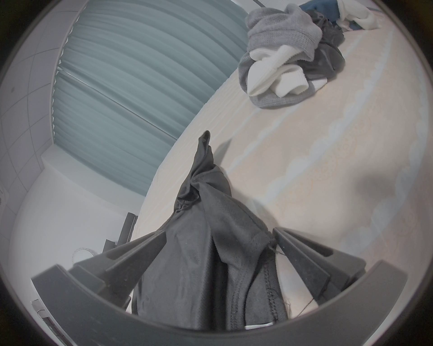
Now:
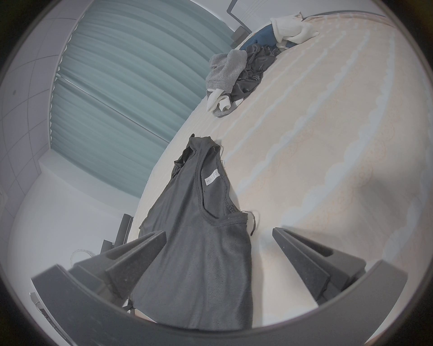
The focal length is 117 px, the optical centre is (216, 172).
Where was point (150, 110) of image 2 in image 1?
[156, 102]
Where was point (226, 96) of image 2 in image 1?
[298, 68]
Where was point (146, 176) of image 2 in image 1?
[151, 174]
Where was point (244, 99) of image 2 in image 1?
[328, 80]
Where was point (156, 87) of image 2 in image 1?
[162, 76]
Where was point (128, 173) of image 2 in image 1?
[133, 171]
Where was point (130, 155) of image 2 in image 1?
[134, 151]
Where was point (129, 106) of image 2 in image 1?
[132, 98]
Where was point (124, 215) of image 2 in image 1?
[128, 213]
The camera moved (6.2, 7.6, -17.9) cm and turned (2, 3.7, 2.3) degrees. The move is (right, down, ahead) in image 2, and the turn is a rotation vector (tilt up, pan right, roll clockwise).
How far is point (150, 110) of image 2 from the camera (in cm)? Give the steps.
Same point in image 1: (156, 102)
Lens distortion: too large to triangulate
Depth by eye: about 130.1 cm
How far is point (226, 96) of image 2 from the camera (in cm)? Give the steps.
Same point in image 1: (298, 68)
Lens distortion: too large to triangulate
Depth by eye: about 28.6 cm
